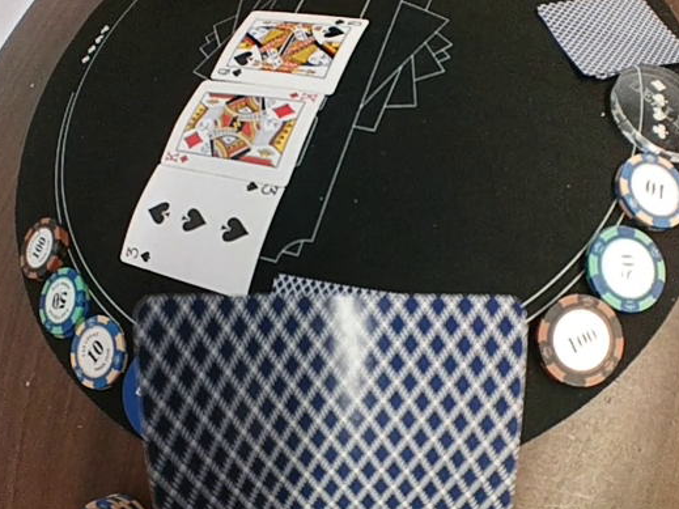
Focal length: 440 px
What distance separates the spot at pixel (x=438, y=500) from the camera? Approximately 6 centimetres.
the depth at the spot at pixel (x=394, y=351)? Approximately 6 centimetres.
How far does the spot at pixel (x=442, y=250) lie from the point of view of this shot? Approximately 19 centimetres.
Is the spot at pixel (x=13, y=126) nearer to the camera than the spot at pixel (x=675, y=478), or the other way round? The spot at pixel (x=675, y=478).
How far into the scene is the spot at pixel (x=322, y=106), counting from the camera? Approximately 23 centimetres.
What depth would a depth sensor at the camera report for the spot at pixel (x=540, y=79)? Approximately 21 centimetres.
Between the spot at pixel (x=13, y=126) and the spot at pixel (x=322, y=106), how far is it? Approximately 29 centimetres.
